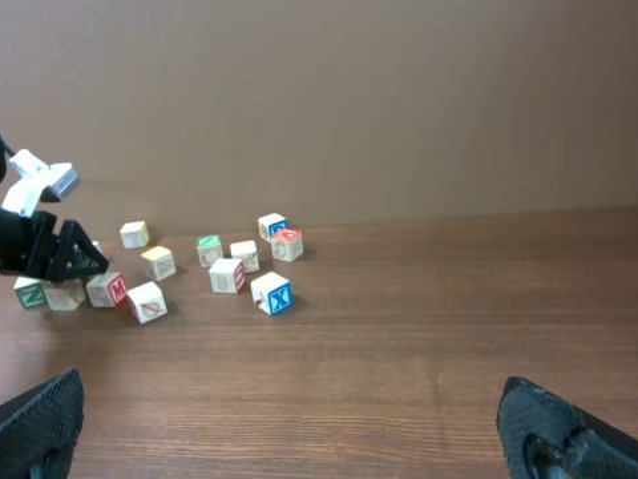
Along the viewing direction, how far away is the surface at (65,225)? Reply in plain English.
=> It's roughly 43.3 cm from the lens.
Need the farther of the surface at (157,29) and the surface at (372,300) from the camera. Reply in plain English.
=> The surface at (157,29), I'd say.
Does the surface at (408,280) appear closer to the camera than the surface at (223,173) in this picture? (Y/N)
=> Y
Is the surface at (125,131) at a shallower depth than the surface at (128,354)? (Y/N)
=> N
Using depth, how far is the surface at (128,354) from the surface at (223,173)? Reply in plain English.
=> They're about 29.6 cm apart.
